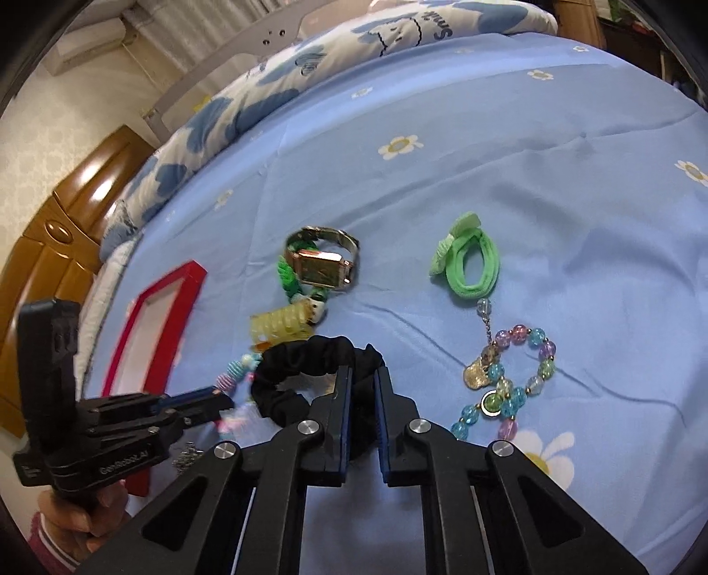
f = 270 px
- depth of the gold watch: 6.8 inches
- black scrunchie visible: yep
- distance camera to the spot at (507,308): 4.9 inches
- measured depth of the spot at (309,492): 4.6 inches
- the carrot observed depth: can't see any carrot
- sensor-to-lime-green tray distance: not in this picture
